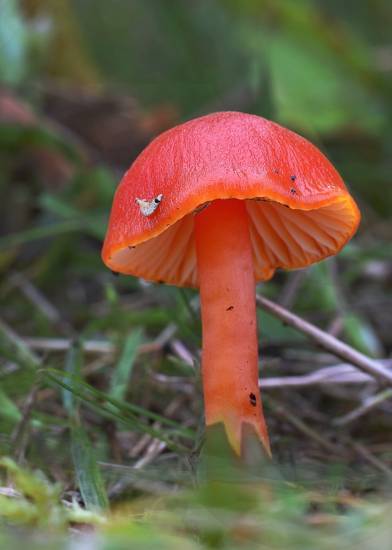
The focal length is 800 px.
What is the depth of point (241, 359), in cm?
15.2
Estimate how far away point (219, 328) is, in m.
0.15
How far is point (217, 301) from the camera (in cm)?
15.5
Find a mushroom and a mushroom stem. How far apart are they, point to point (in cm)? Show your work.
Mushroom: pixel (228, 236), depth ≈ 15.7 cm
Mushroom stem: pixel (229, 320), depth ≈ 15.3 cm
Offset in the image plane ≈ 1.6 cm
Depth offset = 15.7 - 15.3 = 0.4 cm
Distance = √(offset in the image plane² + depth offset²) = √(1.6² + 0.4²) = 1.6 cm
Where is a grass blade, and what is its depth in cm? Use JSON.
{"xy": [87, 469], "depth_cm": 14.8}
